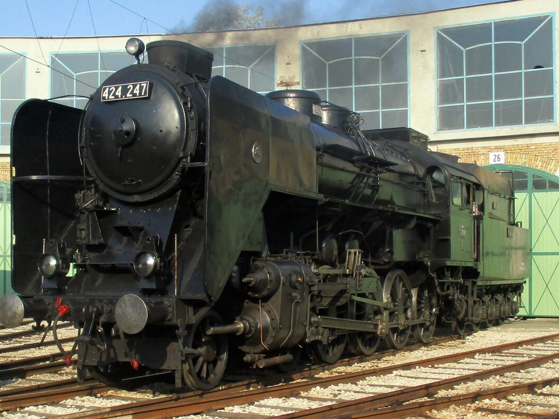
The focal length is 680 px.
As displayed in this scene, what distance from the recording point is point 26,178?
7.25 meters

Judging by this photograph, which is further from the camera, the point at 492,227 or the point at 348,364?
the point at 492,227

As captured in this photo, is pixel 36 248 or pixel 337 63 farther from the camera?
pixel 337 63

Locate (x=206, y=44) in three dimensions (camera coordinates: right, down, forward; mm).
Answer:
(-2332, -5232, 21512)

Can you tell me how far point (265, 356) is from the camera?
25.0 ft

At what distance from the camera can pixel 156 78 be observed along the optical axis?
22.5 ft

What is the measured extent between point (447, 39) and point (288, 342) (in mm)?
14523

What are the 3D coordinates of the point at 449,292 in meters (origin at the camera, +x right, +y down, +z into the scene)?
(3.03, 1.48, 12.08)

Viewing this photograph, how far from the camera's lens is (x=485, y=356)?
10.1m

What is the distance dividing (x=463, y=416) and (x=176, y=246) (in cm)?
305

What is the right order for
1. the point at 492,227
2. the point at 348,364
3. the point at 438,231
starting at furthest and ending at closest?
the point at 492,227 → the point at 438,231 → the point at 348,364

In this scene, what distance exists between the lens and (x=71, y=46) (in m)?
22.2

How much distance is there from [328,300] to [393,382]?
1.22 metres

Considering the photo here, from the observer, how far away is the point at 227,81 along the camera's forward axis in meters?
6.53

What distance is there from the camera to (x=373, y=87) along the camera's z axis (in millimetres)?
20422

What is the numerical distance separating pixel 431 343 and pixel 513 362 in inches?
90.8

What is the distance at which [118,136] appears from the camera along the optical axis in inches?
270

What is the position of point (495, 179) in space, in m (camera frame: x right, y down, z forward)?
(4.86, -0.67, 15.20)

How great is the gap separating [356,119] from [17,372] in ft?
19.1

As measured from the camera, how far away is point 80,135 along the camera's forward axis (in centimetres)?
738

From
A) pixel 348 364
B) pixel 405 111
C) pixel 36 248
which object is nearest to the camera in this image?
pixel 36 248

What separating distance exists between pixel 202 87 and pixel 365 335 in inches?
183
